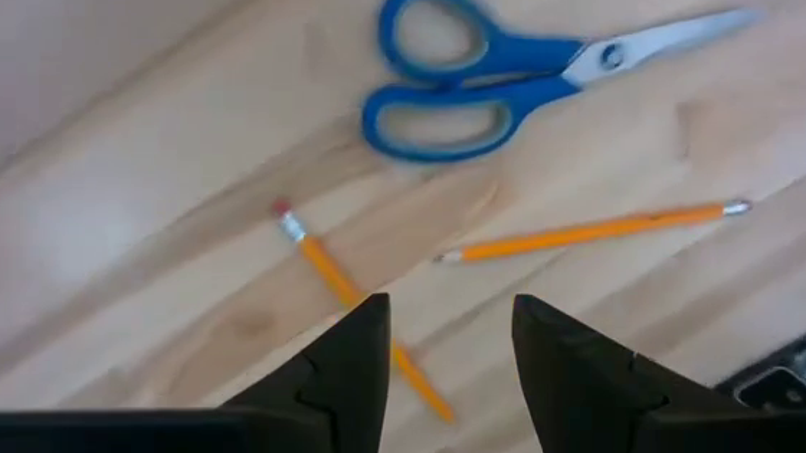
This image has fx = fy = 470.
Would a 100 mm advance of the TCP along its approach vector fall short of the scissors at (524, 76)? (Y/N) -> N
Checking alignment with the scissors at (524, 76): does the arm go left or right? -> right
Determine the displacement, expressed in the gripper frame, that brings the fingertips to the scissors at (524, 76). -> right 31 mm; up 52 mm; forward 83 mm
